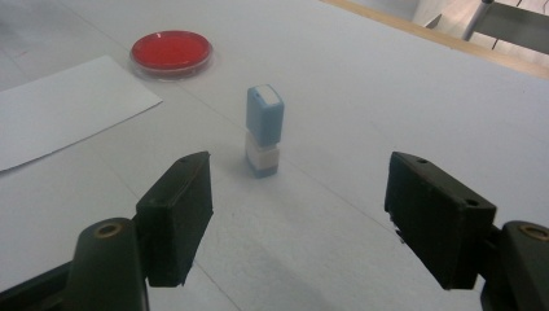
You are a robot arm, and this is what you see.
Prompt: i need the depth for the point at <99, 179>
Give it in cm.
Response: Around 18.5 centimeters.

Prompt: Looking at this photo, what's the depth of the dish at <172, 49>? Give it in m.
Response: 0.284 meters, roughly.

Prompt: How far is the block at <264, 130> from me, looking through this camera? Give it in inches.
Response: 6.4 inches from the camera.

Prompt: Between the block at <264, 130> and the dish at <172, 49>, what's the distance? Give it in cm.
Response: Straight line: 18.1 centimeters.

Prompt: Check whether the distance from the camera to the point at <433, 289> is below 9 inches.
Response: Yes.

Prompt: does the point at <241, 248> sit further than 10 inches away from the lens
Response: No.

